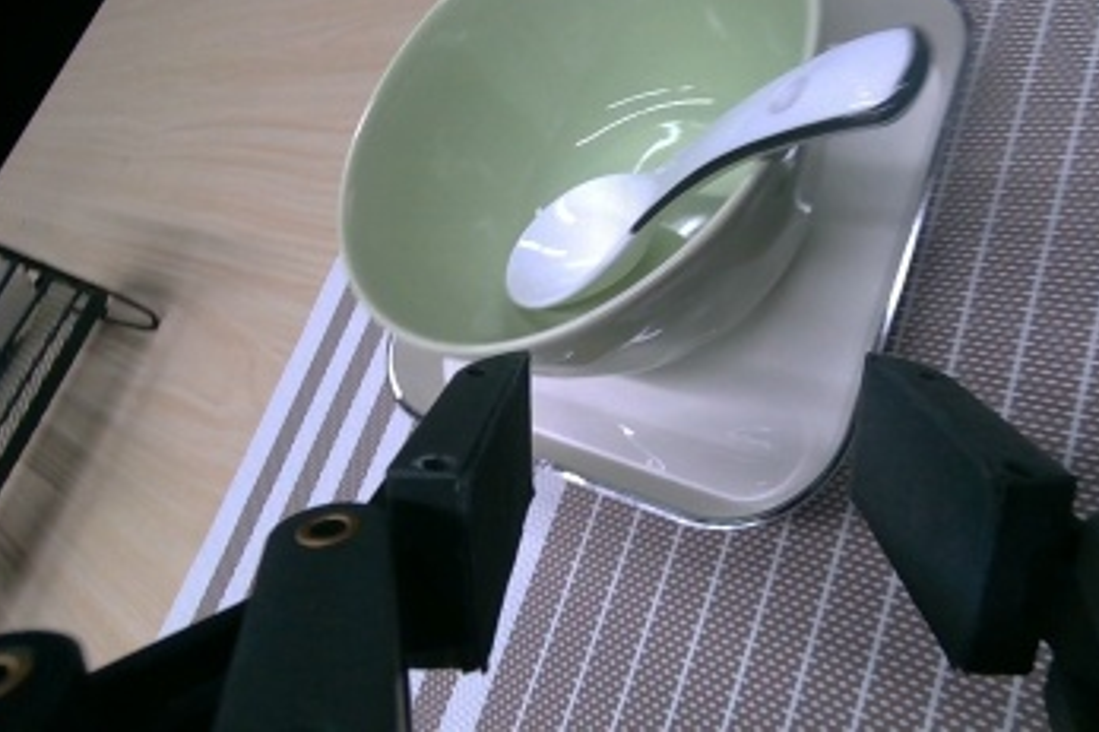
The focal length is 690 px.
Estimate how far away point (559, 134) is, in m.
0.21
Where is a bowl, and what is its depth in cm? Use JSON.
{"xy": [565, 74], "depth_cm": 19.8}
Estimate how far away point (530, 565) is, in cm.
19.0
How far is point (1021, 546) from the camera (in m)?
0.07
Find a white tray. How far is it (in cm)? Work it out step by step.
Location: (707, 438)
Endpoints: (629, 500), (965, 39)
Span in the image = sqrt((965 - 629)^2 + (500 - 39)^2) = 570 px
True span ≈ 14.1 cm
Distance from the camera = focal length * true span / span in the image = 690 * 14.1 / 570 = 17.1 cm
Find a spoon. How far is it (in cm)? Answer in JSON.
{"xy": [616, 210], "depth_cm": 17.9}
